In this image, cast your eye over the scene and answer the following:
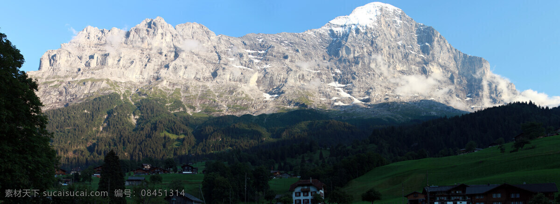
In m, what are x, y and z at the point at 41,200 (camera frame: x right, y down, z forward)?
(-21.27, 8.83, 35.34)

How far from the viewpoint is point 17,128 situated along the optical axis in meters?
28.7

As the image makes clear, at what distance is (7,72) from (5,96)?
174cm

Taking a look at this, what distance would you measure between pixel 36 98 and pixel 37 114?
1892 mm

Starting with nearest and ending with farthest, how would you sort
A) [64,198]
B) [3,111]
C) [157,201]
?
[3,111]
[64,198]
[157,201]

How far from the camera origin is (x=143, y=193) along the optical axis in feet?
226

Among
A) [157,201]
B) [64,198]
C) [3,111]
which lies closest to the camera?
[3,111]

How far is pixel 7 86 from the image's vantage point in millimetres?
28609

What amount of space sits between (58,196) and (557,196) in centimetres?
7616

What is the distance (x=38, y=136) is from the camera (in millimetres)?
30438

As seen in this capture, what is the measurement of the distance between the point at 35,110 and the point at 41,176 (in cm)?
514

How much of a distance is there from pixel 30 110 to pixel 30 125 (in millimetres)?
1243

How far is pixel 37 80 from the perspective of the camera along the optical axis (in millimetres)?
33469

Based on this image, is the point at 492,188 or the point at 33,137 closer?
the point at 33,137

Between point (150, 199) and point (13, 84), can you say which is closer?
point (13, 84)

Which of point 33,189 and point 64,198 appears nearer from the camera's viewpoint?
point 33,189

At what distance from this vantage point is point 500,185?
7350 centimetres

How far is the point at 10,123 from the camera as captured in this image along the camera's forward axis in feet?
93.6

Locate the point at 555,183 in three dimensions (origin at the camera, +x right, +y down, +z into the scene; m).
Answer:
(52.25, 15.42, 75.19)

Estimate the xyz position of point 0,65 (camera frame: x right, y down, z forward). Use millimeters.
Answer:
(-20448, -2665, 28984)

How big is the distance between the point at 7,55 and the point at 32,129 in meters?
5.74

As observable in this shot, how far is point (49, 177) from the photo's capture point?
31328mm

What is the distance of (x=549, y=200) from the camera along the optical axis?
63.6 m
